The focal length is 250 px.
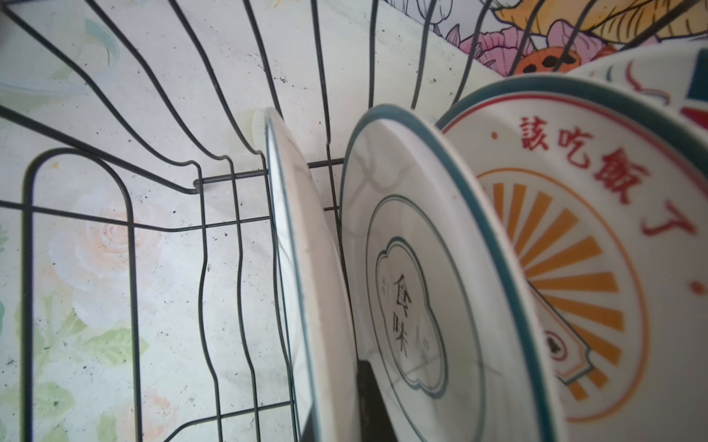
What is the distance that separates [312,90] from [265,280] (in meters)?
0.174

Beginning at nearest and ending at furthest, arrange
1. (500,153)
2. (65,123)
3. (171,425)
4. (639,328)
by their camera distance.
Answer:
1. (639,328)
2. (500,153)
3. (171,425)
4. (65,123)

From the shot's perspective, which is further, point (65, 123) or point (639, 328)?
point (65, 123)

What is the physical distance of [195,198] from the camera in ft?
0.742

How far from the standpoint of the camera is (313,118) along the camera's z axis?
236 millimetres

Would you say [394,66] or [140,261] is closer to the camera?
[140,261]

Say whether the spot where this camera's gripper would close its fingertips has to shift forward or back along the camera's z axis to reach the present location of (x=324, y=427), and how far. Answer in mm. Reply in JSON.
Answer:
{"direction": "back", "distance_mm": 40}

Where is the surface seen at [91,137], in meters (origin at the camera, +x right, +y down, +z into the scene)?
(-0.240, -0.086, 0.233)

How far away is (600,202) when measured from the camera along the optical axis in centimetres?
8.1

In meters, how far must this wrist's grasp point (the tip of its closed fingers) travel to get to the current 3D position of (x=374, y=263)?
0.065

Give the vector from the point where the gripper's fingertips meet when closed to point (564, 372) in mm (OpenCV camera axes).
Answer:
(92, 3, 9)

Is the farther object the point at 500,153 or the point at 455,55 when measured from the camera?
the point at 455,55

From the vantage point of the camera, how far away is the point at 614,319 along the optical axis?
3.33 inches

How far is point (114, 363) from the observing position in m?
0.209

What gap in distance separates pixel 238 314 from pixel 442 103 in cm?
26.3

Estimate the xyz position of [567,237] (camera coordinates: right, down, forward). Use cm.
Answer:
(8.4, 0.1, 9.4)

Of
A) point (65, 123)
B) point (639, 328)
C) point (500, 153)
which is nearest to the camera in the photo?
point (639, 328)

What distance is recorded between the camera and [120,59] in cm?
24.3

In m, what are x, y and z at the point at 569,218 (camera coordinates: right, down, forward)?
(0.083, -0.006, 0.092)

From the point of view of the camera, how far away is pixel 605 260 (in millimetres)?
84

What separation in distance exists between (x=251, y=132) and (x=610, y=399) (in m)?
0.277

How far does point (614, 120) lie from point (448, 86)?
7.90 inches

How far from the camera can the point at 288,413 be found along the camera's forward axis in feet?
0.673

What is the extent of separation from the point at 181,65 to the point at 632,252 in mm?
340

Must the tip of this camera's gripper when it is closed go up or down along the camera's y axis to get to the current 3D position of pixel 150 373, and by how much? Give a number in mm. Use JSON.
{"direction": "down", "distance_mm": 59}

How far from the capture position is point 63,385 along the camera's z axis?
0.679 ft

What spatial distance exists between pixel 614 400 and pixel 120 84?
1.305 feet
